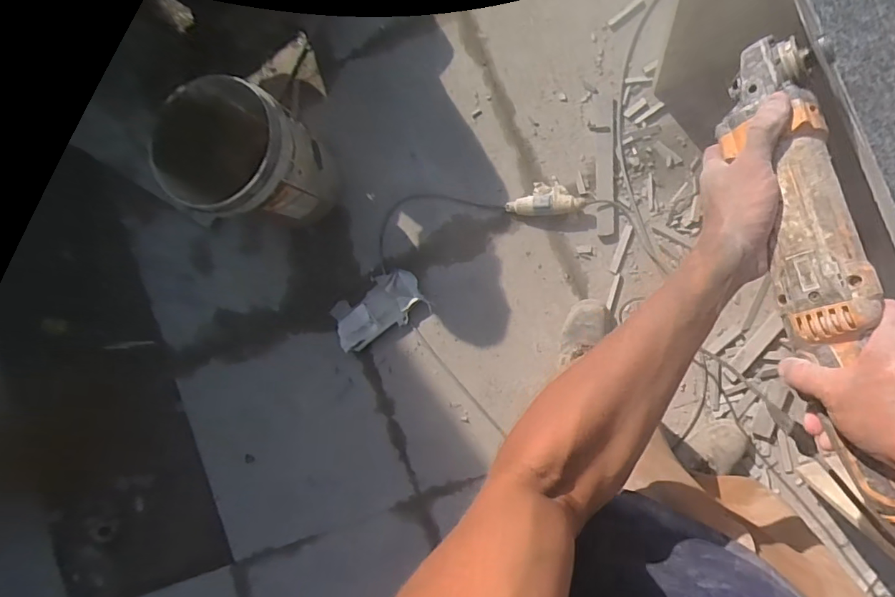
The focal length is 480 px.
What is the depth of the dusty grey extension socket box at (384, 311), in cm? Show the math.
Edge pixels: (337, 333), (418, 285)
Real size ≈ 24.4 cm
Apparent size = sqrt((418 - 337)^2 + (333 - 285)^2) = 94 px
Depth = focal length * real size / apparent size = 480 * 24.4 / 94 = 124.6 cm
